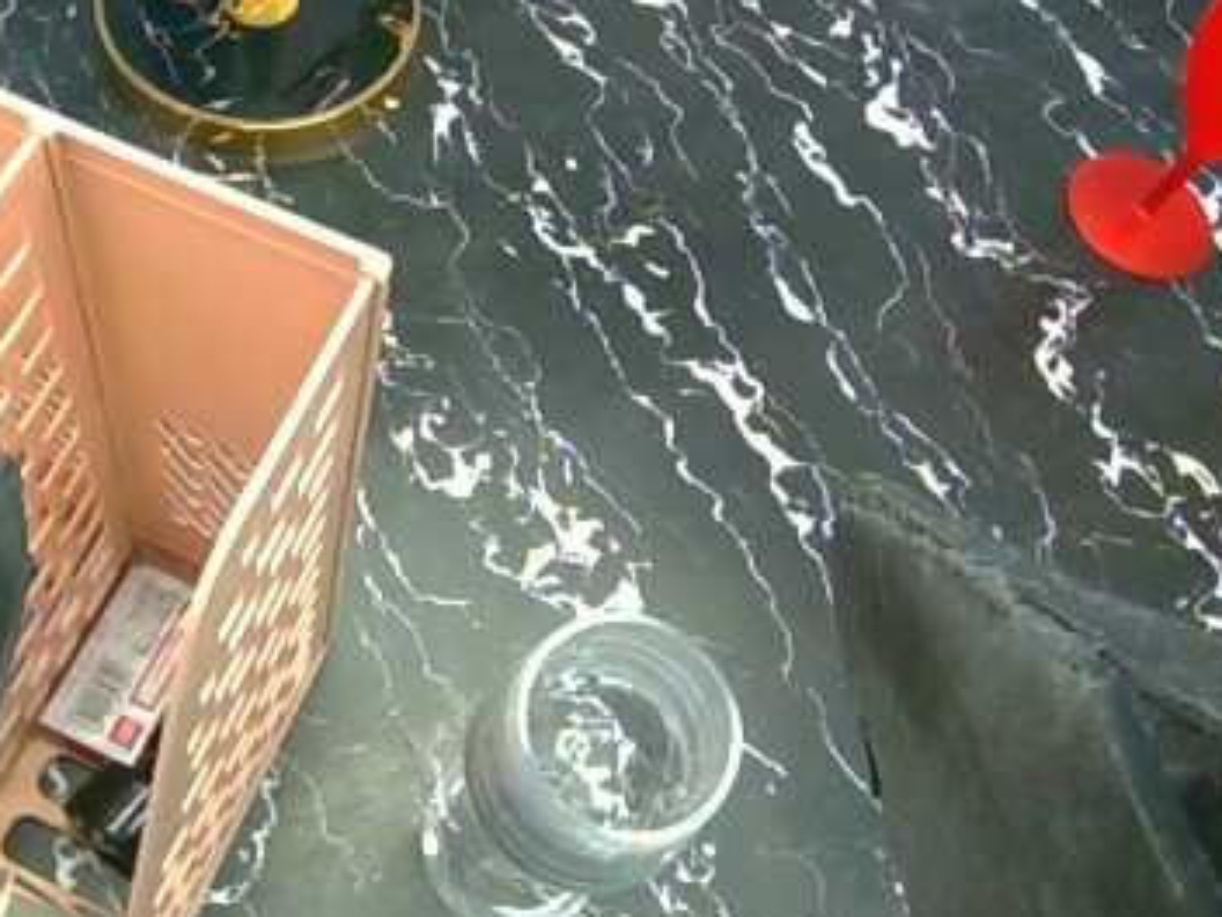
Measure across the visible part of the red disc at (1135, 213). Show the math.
Real span ≈ 7.5 cm
Endpoints: (1081, 166), (1199, 268)
Span in pixels = √((1199 - 1081)² + (268 - 166)²) = 156 px
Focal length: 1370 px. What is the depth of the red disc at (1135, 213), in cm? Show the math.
Distance = focal length × real span / span in pixels = 1370 × 7.5 / 156 = 65.9 cm
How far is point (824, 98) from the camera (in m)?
0.688
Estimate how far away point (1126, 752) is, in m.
0.085
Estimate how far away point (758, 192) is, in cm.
65.4
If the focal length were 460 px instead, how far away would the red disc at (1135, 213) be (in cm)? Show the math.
Distance = focal length × real span / span in pixels = 460 × 7.5 / 156 = 22.1 cm
